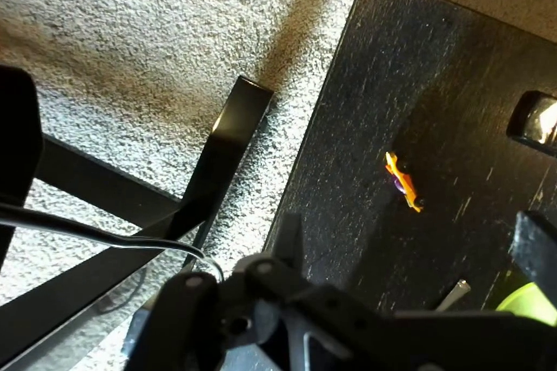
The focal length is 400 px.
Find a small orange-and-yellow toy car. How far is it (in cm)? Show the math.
Pixel: (401, 178)
Edges: (387, 152), (418, 212)
Apparent size = sqrt((418 - 387)^2 + (212 - 152)^2) = 68 px
True size: about 7.9 cm
Depth = focal length * true size / apparent size = 400 * 7.9 / 68 = 46.5 cm
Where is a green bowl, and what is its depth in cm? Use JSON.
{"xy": [526, 302], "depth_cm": 45.8}
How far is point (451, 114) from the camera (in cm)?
43.5
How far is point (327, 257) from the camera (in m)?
0.463
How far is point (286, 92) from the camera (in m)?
0.840
